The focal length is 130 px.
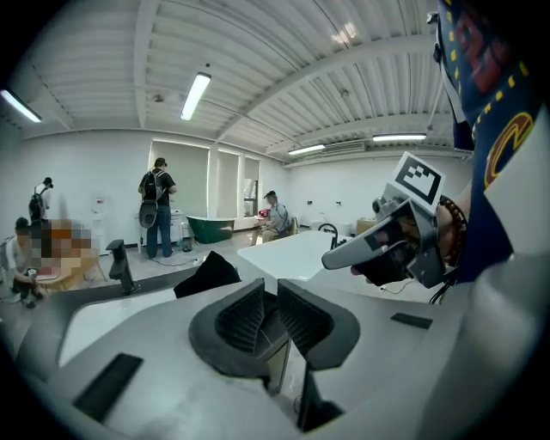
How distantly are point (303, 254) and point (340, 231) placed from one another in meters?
3.153

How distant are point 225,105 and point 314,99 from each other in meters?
1.744

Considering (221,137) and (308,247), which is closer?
(308,247)

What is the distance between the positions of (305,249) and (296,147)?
12.648 ft

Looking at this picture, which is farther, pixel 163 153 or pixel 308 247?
pixel 163 153

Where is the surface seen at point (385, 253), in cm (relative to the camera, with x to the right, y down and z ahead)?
(13.6, 4.3, 12.7)

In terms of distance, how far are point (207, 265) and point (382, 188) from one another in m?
4.741

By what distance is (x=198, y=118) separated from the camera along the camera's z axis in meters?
2.359

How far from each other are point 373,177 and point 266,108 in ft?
12.062

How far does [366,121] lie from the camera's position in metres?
2.157

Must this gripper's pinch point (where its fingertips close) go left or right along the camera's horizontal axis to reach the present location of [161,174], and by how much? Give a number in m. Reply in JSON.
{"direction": "left", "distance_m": 1.840}

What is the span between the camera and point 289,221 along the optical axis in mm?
2736

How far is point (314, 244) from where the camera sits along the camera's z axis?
4.990 feet

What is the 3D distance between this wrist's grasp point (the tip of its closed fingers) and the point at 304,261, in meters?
1.045

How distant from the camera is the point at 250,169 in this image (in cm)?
462.8

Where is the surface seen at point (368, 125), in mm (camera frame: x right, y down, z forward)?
(2117, -2061, 2163)

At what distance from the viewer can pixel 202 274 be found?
1.223ft

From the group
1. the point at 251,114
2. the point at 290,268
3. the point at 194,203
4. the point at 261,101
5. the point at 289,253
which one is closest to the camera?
the point at 290,268

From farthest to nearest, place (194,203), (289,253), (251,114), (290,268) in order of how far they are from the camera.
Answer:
(194,203) → (251,114) → (289,253) → (290,268)

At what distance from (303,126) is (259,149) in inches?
75.36

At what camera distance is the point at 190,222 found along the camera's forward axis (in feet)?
9.343

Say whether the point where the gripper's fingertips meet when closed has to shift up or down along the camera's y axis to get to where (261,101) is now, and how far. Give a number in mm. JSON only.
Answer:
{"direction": "up", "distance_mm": 2137}

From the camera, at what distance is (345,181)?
4.085 m

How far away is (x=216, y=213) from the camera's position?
12.632 feet

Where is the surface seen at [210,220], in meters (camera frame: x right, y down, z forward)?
(-1.541, 0.067, 3.014)

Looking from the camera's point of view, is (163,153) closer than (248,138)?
Yes

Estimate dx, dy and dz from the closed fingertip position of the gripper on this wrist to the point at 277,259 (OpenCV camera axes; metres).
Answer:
(0.023, 0.311, 0.998)
